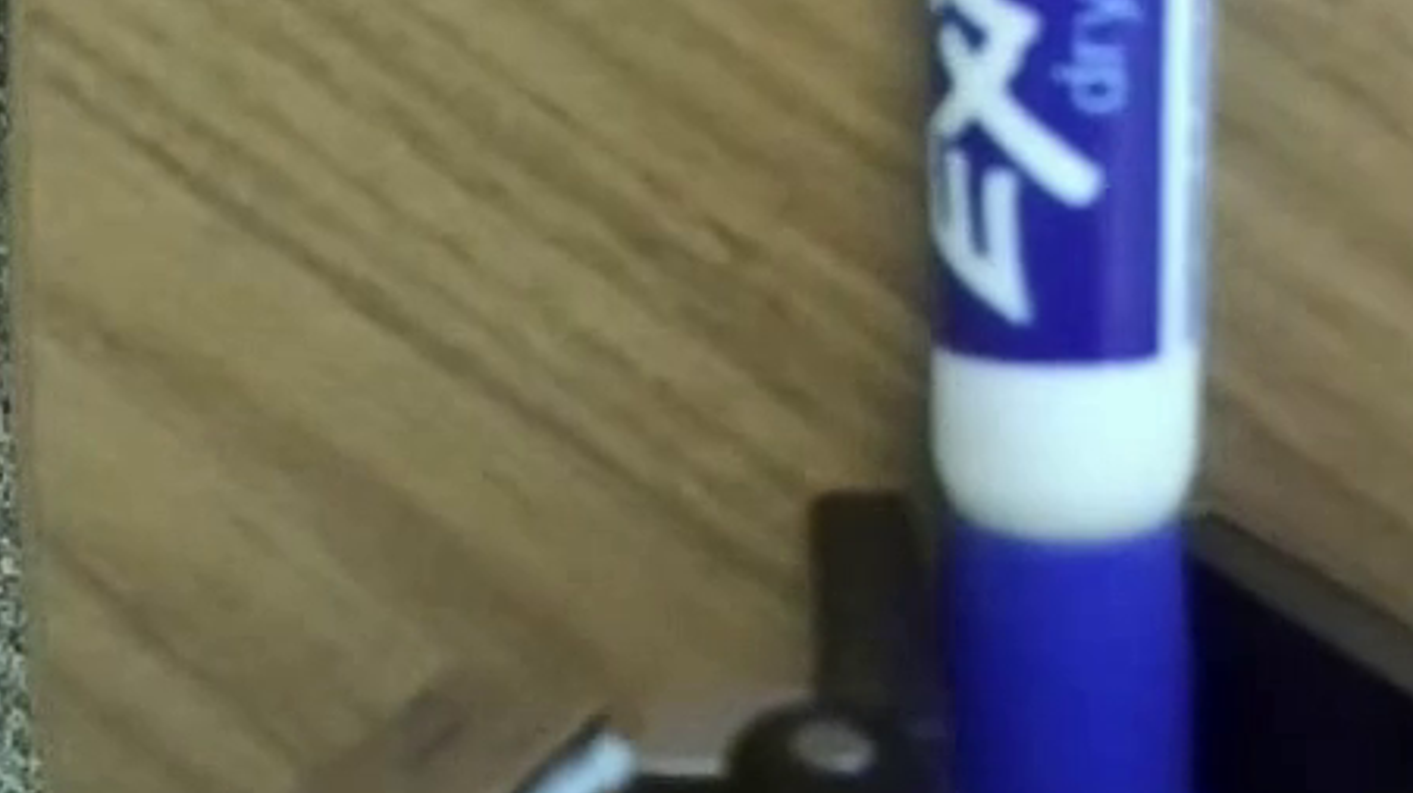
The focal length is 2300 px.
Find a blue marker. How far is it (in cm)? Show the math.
Pixel: (1082, 36)
Opposite edges: (932, 100), (1207, 100)
Apparent size = 1207 - 932 = 275 px
Real size ≈ 1.8 cm
Depth = focal length × real size / apparent size = 2300 × 1.8 / 275 = 15.1 cm
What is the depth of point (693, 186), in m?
0.176
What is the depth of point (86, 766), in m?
0.204
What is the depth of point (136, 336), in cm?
19.2
